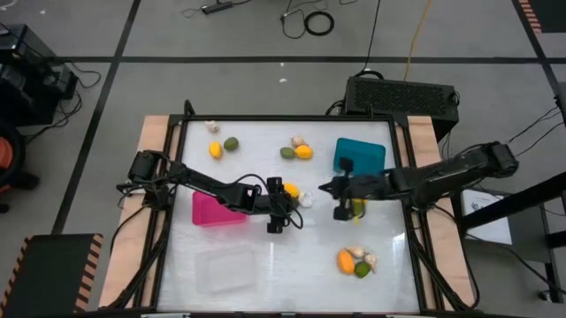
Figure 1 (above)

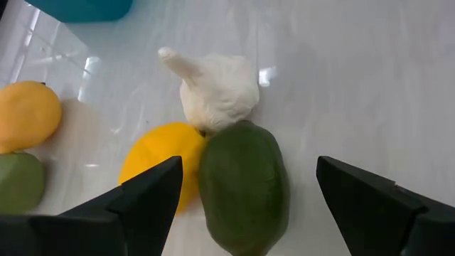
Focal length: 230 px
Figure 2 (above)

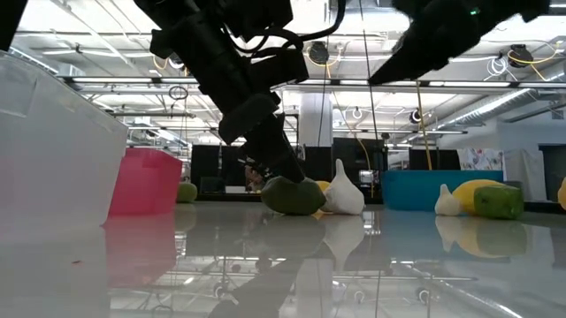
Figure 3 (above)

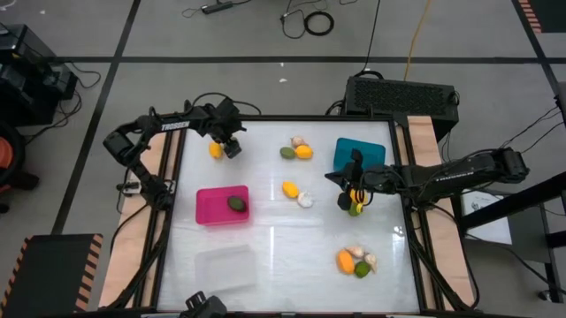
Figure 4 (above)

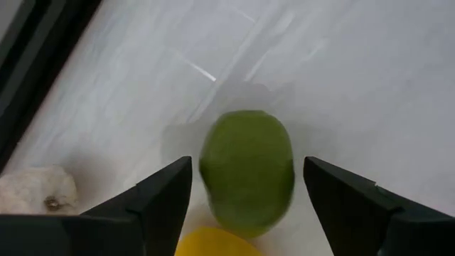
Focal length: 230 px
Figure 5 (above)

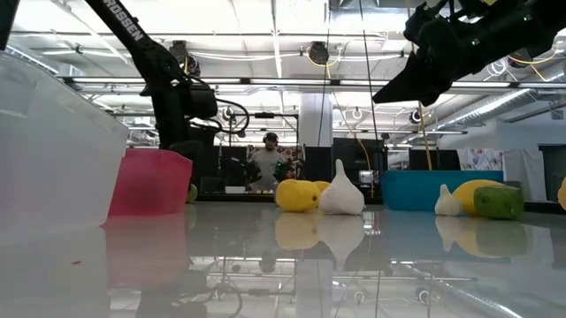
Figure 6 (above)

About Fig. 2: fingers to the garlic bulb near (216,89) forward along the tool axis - 4.3 centimetres
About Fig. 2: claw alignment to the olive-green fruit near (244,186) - left 0.3 centimetres / down 0.8 centimetres
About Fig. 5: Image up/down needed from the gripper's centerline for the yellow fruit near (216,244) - down
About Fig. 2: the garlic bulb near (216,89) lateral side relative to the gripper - left
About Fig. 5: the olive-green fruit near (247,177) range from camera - 9.1 centimetres
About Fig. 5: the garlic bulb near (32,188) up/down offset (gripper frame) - down 0.8 centimetres
